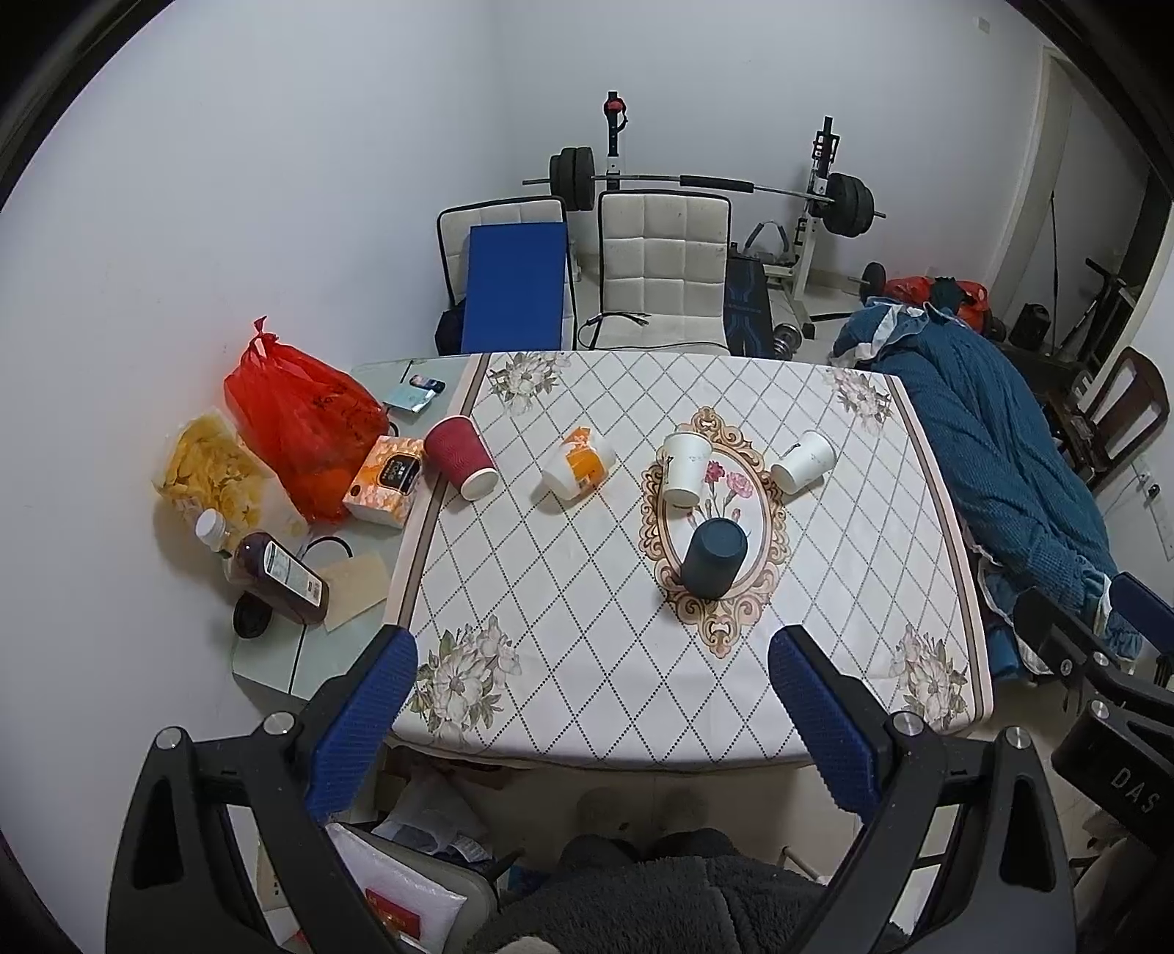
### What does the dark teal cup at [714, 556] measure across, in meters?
approximately 0.064 m

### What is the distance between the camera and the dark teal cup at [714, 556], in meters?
approximately 0.476 m

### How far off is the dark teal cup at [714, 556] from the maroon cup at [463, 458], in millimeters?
approximately 365 mm

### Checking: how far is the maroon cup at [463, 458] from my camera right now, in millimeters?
approximately 619 mm

